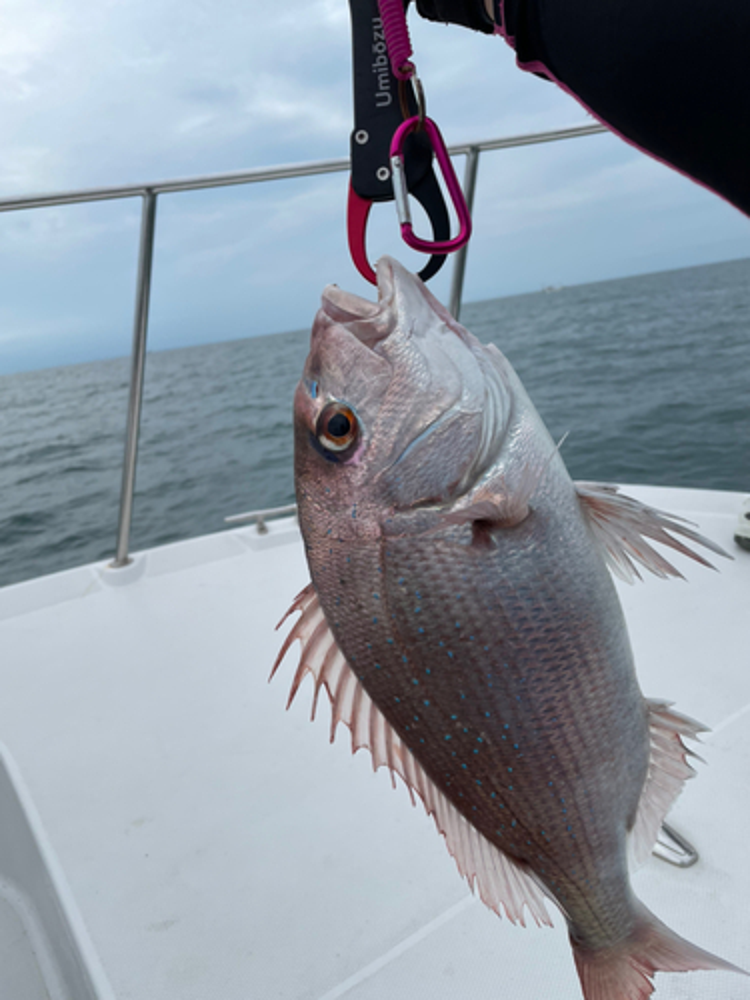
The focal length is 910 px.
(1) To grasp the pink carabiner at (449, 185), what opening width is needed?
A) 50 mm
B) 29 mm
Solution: B
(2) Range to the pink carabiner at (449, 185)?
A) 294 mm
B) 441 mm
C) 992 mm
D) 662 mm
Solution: B
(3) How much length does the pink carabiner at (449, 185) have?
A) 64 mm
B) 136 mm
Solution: A
